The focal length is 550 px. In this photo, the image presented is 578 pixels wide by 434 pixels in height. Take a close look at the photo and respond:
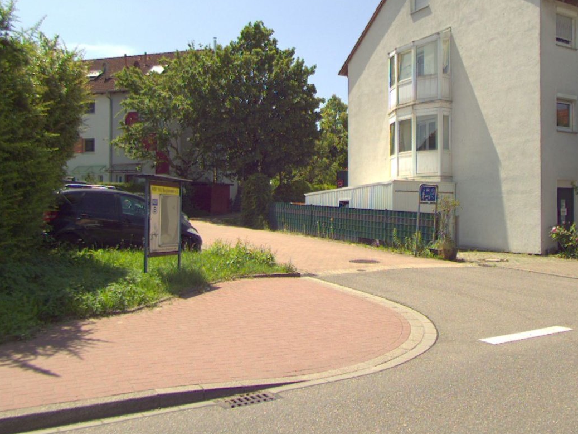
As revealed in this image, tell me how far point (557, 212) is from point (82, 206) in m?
14.8

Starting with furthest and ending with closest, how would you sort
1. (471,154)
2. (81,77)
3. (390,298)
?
(471,154) → (81,77) → (390,298)

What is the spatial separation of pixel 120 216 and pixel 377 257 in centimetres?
635

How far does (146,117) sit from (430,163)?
23.9 metres

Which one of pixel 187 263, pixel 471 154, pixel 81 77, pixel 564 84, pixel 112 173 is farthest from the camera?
pixel 112 173

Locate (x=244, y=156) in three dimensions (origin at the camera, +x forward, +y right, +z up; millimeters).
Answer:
(28344, -2309, 3012)

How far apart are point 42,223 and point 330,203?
13.0 metres

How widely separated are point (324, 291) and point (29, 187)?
490cm

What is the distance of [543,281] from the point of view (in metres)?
11.1

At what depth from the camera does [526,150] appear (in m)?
17.8

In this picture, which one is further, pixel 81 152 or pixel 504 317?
pixel 81 152

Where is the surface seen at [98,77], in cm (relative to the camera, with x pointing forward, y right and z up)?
(4047, -1400, 988)

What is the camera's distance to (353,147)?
26.1 meters

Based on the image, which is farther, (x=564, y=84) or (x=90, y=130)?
(x=90, y=130)

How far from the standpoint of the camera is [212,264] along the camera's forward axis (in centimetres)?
1067

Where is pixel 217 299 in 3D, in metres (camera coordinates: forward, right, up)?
(8.30, -1.07, -1.19)

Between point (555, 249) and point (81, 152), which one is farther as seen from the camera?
point (81, 152)

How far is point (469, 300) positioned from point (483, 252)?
27.9ft

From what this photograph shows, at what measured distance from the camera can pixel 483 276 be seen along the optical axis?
11.3 metres

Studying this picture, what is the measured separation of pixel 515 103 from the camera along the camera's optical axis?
1815 centimetres

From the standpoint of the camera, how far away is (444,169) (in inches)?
816

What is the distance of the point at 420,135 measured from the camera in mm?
23512

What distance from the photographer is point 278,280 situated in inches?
400
